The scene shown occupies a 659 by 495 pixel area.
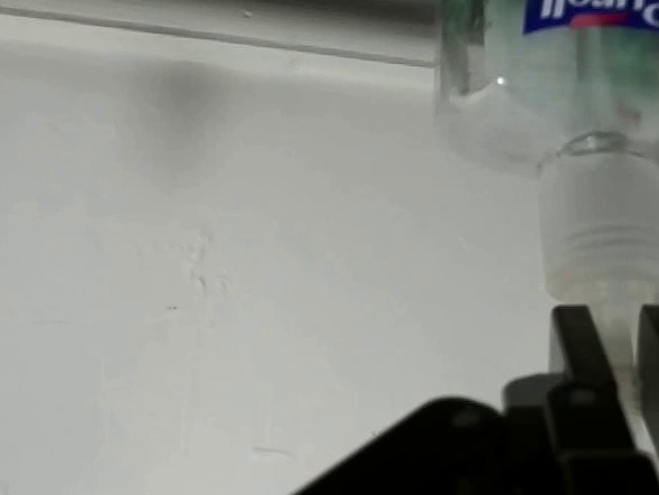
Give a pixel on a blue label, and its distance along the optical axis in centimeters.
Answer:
(606, 3), 15.7 centimeters

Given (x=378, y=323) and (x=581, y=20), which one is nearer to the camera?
(x=581, y=20)

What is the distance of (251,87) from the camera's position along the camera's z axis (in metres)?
0.376

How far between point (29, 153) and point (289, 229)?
0.346 feet

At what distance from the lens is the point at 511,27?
0.161 metres

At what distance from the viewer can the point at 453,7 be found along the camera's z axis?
17.1 cm

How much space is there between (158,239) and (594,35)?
0.227 meters

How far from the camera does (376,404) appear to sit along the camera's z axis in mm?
331

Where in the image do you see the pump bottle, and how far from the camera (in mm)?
[595, 77], 157 mm

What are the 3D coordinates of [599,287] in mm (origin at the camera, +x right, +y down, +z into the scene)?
(55, 8, 162)

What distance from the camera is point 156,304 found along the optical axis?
0.337 meters

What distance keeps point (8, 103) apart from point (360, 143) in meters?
0.143

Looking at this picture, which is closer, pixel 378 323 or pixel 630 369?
pixel 630 369

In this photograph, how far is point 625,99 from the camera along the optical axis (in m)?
0.157

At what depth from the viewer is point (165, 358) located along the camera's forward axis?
12.98 inches

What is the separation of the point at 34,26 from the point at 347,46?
0.129 metres

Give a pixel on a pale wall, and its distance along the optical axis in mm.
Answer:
(85, 301), 335 mm

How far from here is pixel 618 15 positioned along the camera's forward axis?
157 mm

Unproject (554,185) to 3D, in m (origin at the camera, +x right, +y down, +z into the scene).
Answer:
(0.048, -0.013, 0.171)
